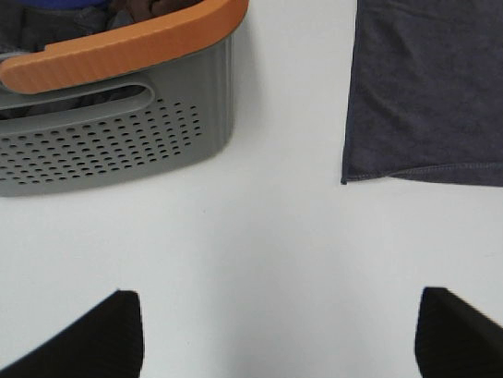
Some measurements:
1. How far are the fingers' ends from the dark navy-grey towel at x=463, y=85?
The dark navy-grey towel is 42.9 centimetres away.
